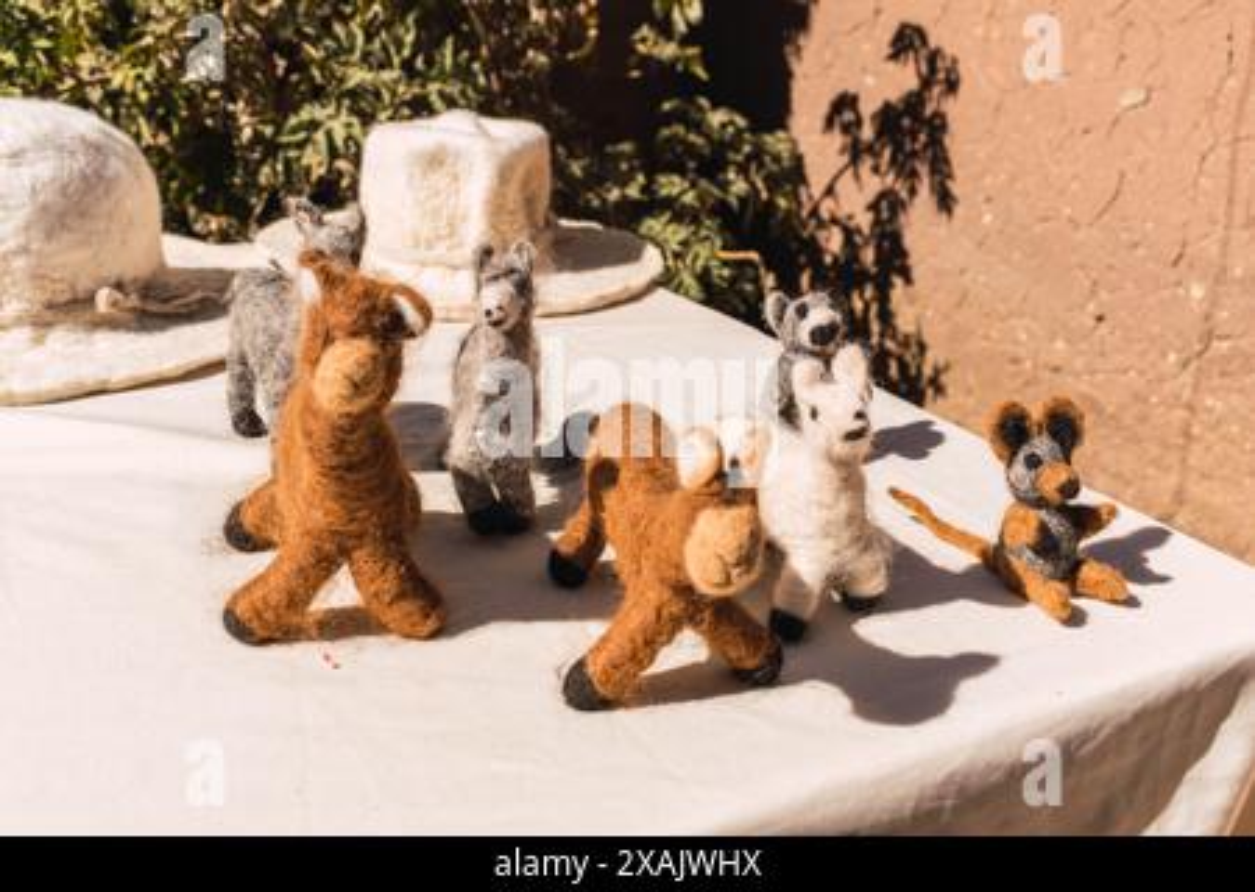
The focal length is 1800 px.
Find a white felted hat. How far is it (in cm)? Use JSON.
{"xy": [475, 210], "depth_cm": 145.1}
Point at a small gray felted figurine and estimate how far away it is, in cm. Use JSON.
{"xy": [497, 397], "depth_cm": 109.2}
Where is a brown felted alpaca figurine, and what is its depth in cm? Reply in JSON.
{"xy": [338, 469], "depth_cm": 96.2}
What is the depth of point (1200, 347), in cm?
148.4
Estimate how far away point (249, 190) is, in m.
1.814
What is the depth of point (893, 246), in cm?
184.5
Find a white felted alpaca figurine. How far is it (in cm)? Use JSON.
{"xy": [824, 497], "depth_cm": 100.5}
